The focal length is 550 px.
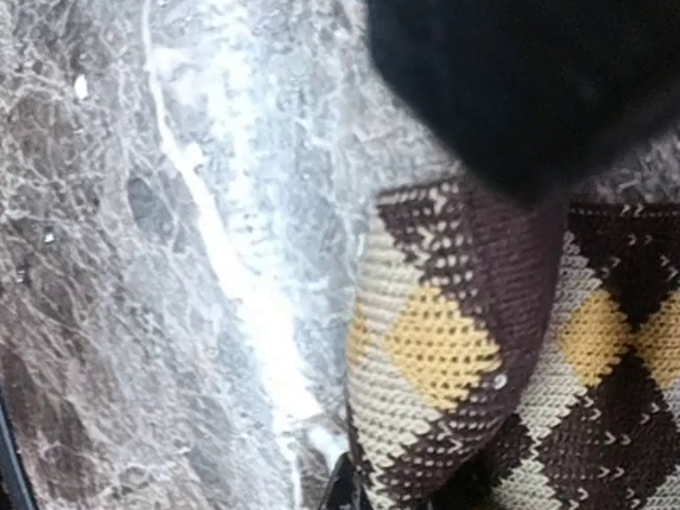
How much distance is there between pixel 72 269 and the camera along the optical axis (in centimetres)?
10.2

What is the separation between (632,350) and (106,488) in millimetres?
116

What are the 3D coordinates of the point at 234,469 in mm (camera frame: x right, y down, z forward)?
(-22, 44, 106)

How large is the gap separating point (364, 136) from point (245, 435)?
0.06 metres

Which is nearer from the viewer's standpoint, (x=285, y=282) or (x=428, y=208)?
(x=428, y=208)

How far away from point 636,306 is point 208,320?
0.242 ft

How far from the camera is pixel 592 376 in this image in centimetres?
7.8

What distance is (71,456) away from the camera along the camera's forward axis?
11.6 centimetres

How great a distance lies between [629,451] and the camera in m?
0.08

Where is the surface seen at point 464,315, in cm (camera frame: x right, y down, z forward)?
(1.5, 0.7, 6.4)

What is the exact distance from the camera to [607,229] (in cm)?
7.8

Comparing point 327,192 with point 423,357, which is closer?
point 423,357

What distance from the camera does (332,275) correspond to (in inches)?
3.63

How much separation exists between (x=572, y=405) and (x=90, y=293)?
3.58 inches

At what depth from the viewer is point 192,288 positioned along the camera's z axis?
0.321 ft

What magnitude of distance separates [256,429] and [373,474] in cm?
3.8

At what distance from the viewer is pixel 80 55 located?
92 mm

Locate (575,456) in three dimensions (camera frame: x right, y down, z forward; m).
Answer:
(0.037, 0.033, 0.078)

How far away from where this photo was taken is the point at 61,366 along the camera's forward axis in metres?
0.11

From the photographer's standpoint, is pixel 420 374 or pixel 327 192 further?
pixel 327 192

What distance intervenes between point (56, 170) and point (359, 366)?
72 mm
